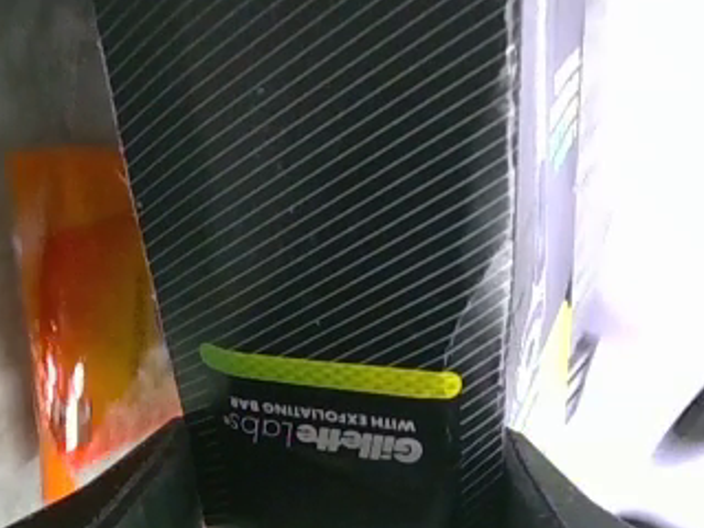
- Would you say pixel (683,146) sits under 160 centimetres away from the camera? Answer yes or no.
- yes
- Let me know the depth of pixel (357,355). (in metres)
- 0.114 metres or so.
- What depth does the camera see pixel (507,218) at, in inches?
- Pixel (507,218) sits about 4.1 inches away.
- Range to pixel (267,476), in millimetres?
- Maybe 127 millimetres.
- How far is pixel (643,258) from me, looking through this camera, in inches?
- Estimated at 30.1 inches.
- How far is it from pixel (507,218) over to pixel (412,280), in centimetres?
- Around 1.4 centimetres.
